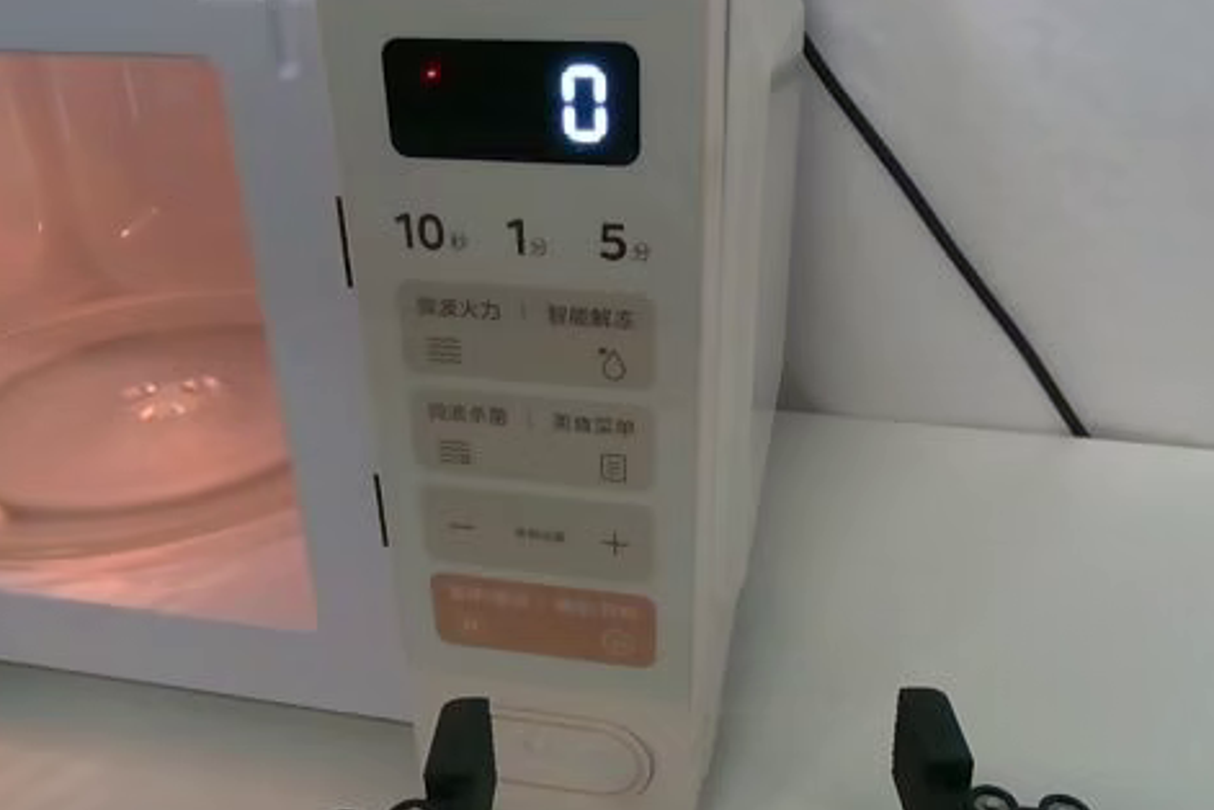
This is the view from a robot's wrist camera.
the display located at column 514, row 101 real-world length ... 5 cm
gripper opening for the display located at column 514, row 101 ... 2 cm
dist the button located at column 573, row 757 to the display located at column 514, row 101 ... 18 cm
